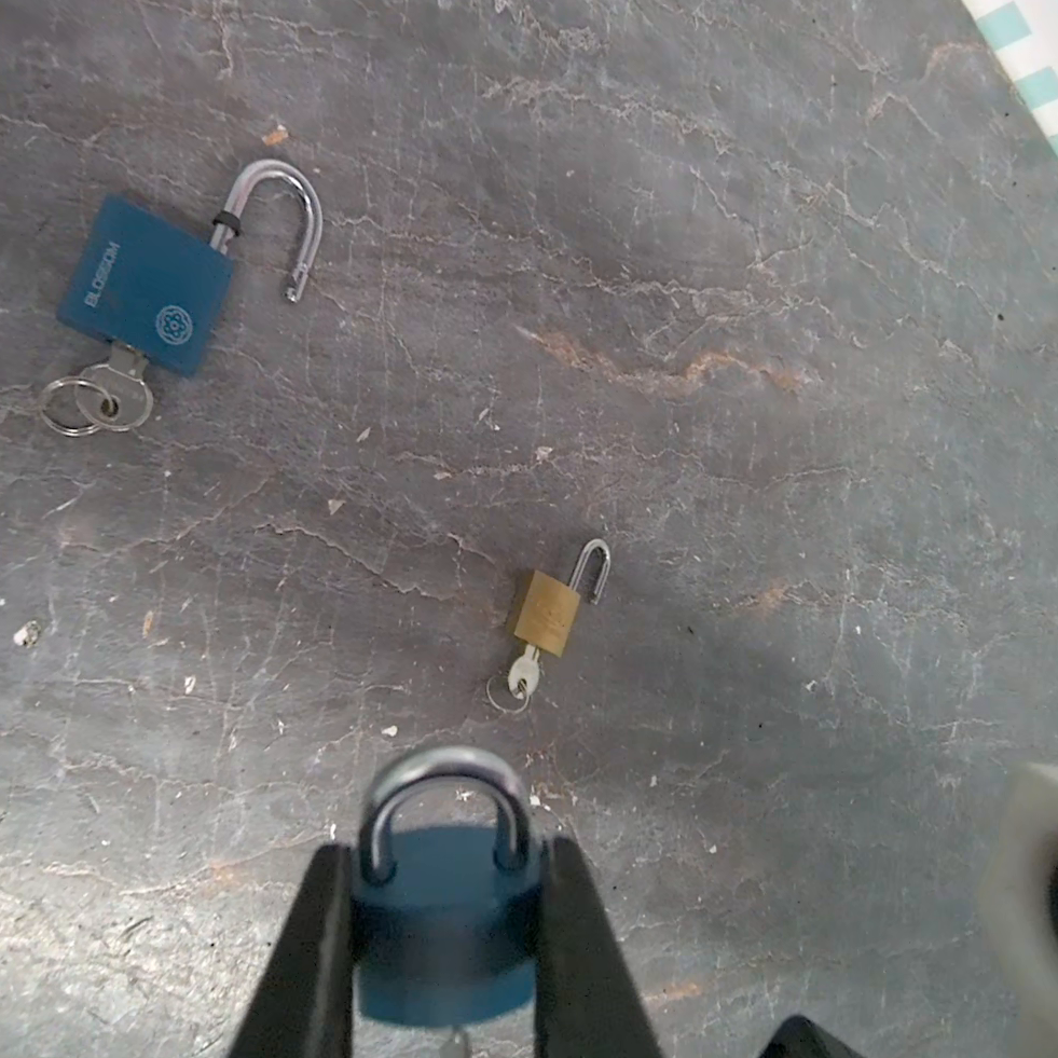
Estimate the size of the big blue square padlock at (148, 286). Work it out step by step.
True span ≈ 3.4 cm
Opposite edges: (124, 344), (175, 226)
Span in the image = sqrt((175 - 124)^2 + (344 - 226)^2) = 129 px
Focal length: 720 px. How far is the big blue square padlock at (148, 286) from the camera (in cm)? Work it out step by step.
Distance = focal length * true span / span in the image = 720 * 3.4 / 129 = 19.0 cm
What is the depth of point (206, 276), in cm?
20.7
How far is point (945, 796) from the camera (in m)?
0.436
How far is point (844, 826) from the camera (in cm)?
38.4
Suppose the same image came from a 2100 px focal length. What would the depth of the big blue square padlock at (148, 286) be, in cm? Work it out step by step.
Distance = focal length * true span / span in the image = 2100 * 3.4 / 129 = 55.3 cm
